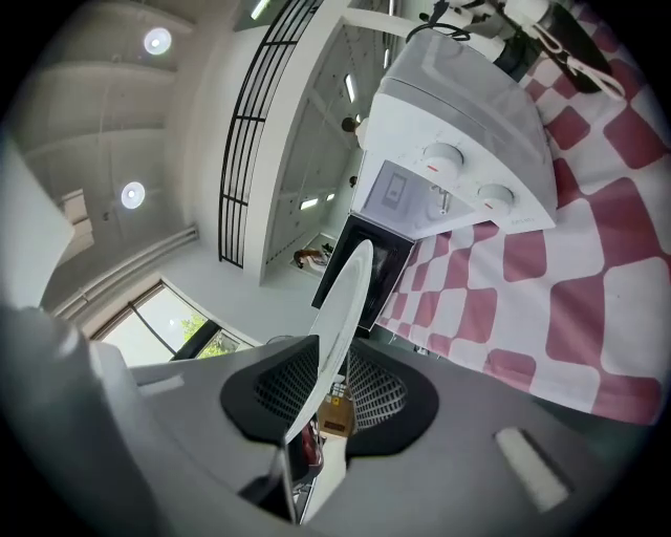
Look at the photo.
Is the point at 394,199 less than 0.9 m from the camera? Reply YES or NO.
YES
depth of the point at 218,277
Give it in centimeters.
283.8 cm
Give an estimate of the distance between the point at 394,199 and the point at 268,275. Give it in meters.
3.232 m
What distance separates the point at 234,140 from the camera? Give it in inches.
72.1 in
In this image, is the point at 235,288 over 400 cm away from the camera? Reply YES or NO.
NO
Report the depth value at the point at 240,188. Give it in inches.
89.8 in
